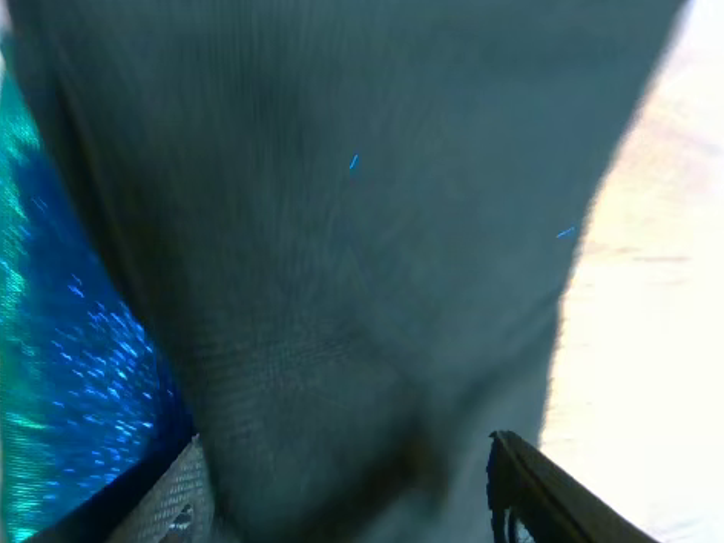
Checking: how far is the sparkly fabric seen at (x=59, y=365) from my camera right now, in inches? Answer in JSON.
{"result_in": 6.7}
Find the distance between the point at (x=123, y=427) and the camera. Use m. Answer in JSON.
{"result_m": 0.179}
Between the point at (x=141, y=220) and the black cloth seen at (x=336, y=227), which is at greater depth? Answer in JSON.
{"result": "black cloth seen at (x=336, y=227)"}
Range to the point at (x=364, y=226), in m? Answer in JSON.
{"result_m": 0.234}
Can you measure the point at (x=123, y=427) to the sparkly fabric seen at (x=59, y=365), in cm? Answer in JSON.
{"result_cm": 3.2}
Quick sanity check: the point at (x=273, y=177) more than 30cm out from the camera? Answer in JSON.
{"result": false}
